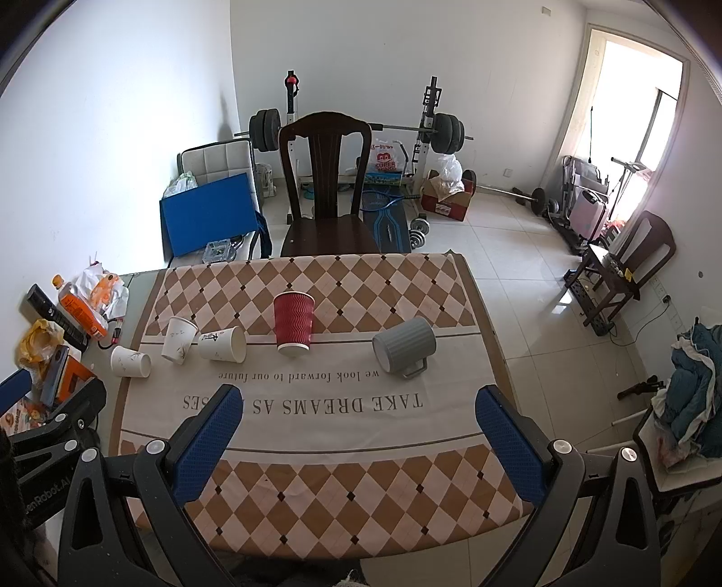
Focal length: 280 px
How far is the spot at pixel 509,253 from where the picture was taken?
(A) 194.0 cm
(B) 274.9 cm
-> (A) 194.0 cm
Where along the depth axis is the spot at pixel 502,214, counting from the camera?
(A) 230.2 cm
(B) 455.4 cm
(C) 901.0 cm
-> (A) 230.2 cm
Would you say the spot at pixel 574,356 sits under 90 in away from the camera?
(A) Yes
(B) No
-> (A) Yes
